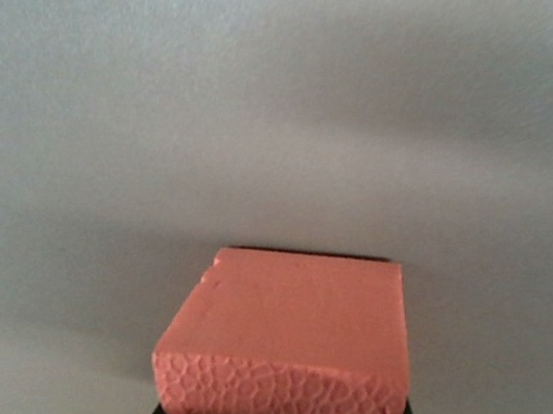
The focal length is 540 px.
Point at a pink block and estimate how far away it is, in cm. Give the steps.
Position in the image: (282, 373)
Opposite edges: (160, 397), (405, 397)
Apparent size = 405 - 160 = 245 px
Real size ≈ 6.0 cm
Distance from the camera = focal length * real size / apparent size = 540 * 6.0 / 245 = 13.2 cm
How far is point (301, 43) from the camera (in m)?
0.159
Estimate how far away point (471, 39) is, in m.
0.155
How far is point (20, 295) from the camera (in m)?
0.197
